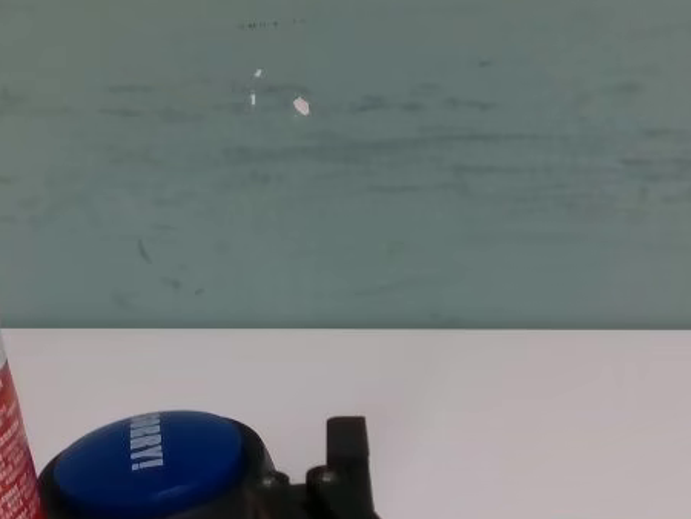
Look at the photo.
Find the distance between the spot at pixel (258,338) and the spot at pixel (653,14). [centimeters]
25.5 centimeters
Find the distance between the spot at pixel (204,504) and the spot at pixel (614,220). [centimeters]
26.9 centimeters
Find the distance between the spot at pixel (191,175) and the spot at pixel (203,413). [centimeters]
21.1 centimeters
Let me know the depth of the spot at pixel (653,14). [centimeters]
43.4 centimeters
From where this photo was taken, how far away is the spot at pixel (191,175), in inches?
20.3 inches
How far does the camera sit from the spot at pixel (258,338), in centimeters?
51.3 centimeters
